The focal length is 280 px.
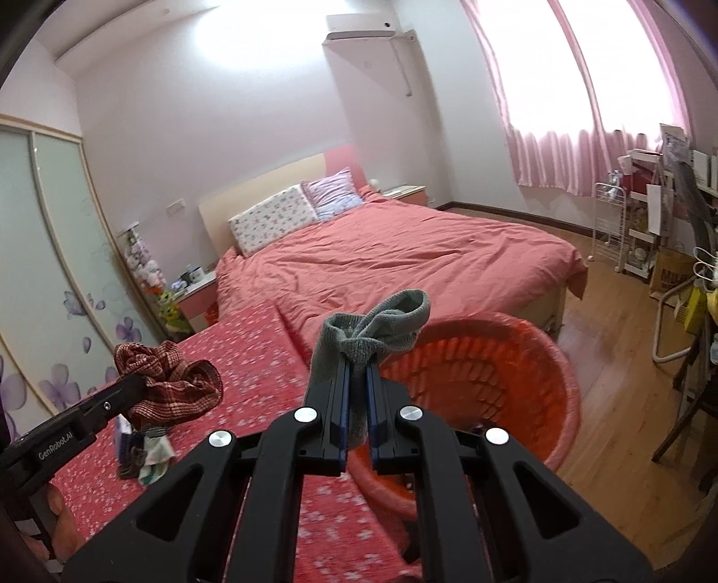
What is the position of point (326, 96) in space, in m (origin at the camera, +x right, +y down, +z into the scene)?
(-0.289, -1.732, 1.993)

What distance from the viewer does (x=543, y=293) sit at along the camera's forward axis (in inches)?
30.58

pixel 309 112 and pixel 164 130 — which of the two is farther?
pixel 309 112

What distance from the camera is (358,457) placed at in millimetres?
224

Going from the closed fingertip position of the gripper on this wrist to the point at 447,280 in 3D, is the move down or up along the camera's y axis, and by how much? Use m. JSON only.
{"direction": "up", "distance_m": 0.076}

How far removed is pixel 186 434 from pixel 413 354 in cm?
33.2

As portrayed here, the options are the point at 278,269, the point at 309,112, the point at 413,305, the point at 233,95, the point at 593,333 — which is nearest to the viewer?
the point at 413,305

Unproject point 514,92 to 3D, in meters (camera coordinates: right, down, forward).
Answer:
(1.213, -1.575, 1.490)

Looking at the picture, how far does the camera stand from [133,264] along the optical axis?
1.617 metres

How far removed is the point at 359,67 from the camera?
198.9cm

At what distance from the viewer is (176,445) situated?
264mm

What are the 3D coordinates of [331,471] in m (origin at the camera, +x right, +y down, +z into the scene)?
(-0.008, 0.048, 0.063)

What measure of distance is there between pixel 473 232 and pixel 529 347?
979 millimetres

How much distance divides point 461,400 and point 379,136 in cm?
252.7

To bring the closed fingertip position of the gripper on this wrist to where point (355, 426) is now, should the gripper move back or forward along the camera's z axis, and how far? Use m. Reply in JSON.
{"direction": "back", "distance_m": 0.025}

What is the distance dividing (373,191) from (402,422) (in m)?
2.373

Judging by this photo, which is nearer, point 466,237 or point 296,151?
point 466,237

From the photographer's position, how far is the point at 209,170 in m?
1.824

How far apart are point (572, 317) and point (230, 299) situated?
5.664ft

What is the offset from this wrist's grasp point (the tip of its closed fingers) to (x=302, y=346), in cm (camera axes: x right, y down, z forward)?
(-12.3, 7.9, 44.5)

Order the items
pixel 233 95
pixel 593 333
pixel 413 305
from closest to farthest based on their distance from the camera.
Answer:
pixel 413 305
pixel 593 333
pixel 233 95

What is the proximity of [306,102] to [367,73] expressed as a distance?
2.304 feet

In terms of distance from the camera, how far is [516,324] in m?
0.297

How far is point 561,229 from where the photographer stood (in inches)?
71.43

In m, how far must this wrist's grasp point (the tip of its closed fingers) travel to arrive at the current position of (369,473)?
0.146

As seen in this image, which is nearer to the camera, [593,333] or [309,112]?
[593,333]

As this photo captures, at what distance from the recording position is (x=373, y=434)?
6.9 cm
